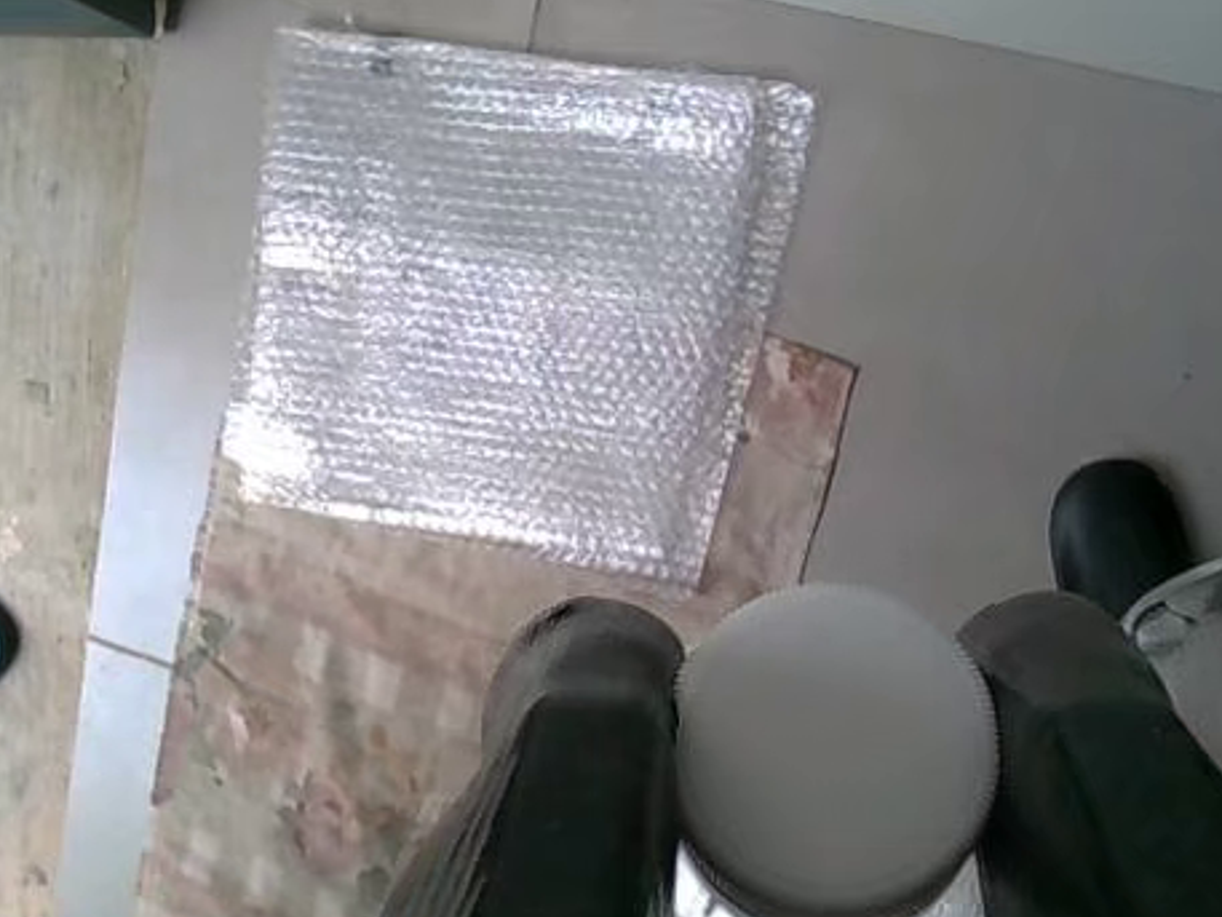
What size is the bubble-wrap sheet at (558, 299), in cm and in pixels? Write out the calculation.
True size ≈ 31.9 cm
Edge pixels: (257, 240), (761, 340)
Size in pixels = √((761 - 257)² + (340 - 240)²) = 514 px
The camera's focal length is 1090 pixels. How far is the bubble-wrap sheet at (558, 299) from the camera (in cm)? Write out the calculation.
Distance = focal length × true size / size in pixels = 1090 × 31.9 / 514 = 67.6 cm
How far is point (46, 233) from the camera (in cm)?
75.8
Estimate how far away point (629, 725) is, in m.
0.074
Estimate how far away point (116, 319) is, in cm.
75.4
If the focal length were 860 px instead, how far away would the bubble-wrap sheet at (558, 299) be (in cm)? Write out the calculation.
Distance = focal length × true size / size in pixels = 860 × 31.9 / 514 = 53.4 cm
